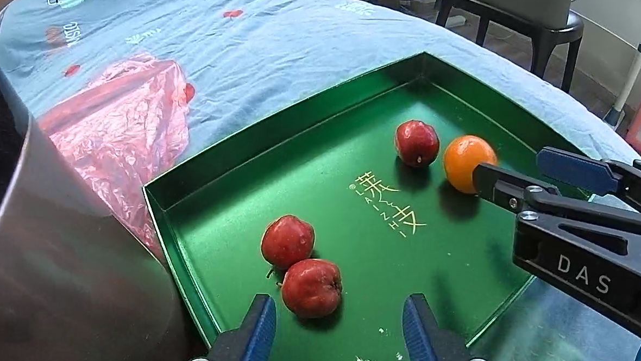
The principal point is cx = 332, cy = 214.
Please state where the red apple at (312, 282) is relative to the camera as three numbers (x, y, z) in inches, using axes x right, y down, z forward. (-0.5, 1.3, 6.8)
